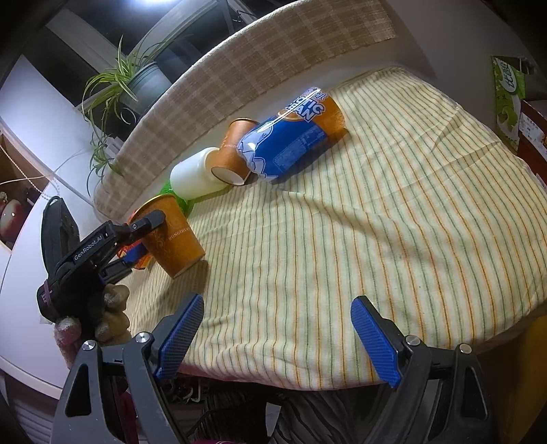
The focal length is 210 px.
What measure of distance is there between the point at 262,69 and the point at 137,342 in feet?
1.33

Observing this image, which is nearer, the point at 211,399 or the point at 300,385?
the point at 300,385

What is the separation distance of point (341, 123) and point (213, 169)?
0.593ft

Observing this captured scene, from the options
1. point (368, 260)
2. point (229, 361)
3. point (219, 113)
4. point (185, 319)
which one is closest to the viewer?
point (185, 319)

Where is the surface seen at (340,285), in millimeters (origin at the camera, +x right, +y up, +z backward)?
(48, -36, -146)

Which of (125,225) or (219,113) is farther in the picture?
(219,113)

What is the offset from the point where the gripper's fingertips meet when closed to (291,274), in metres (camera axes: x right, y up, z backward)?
(0.013, 0.004, -0.047)

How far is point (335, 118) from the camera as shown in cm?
20.5

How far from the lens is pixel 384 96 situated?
0.22m

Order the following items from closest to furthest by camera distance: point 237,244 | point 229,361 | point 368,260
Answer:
point 368,260 < point 229,361 < point 237,244

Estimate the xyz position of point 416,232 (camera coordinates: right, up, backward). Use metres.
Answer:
(0.099, 0.003, -0.123)

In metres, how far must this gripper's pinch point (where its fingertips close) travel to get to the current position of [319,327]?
0.04

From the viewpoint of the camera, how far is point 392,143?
17.7 cm

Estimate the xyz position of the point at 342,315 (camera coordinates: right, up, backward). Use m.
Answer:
(0.047, -0.055, -0.134)

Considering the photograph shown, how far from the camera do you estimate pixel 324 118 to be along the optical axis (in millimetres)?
204

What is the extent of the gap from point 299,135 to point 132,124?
910mm

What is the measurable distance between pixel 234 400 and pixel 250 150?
1.606 feet

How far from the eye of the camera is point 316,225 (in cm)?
18.8

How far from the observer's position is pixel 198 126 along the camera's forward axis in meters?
0.37

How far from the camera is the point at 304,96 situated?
0.670ft

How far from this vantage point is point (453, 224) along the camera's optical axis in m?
0.11

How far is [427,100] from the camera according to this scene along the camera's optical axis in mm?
173

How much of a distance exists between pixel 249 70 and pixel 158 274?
0.40 m

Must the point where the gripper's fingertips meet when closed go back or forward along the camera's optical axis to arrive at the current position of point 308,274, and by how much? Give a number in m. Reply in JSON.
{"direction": "forward", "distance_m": 0.038}

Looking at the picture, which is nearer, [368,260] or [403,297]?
[403,297]

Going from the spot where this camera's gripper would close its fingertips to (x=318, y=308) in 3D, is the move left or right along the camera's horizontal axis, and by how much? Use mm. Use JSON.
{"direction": "right", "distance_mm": 31}

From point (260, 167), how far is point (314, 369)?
20.2 centimetres
